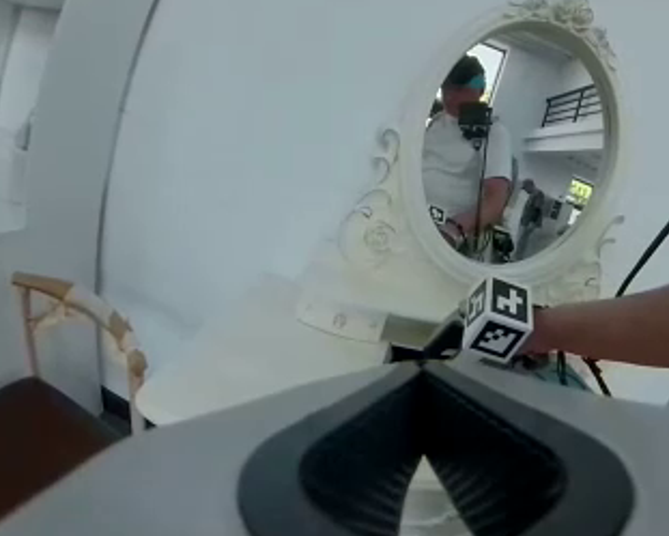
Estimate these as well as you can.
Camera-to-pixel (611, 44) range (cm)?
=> The range from the camera to pixel (611, 44) is 47.0 cm.
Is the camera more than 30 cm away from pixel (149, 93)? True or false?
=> true
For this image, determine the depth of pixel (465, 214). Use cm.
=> From the lens, pixel (465, 214) is about 68.1 cm away.
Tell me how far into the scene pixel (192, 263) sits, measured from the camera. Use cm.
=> Pixel (192, 263) appears at a camera distance of 86.3 cm.
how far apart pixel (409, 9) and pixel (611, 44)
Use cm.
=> The estimated distance from pixel (611, 44) to pixel (409, 9) is 50.6 cm.
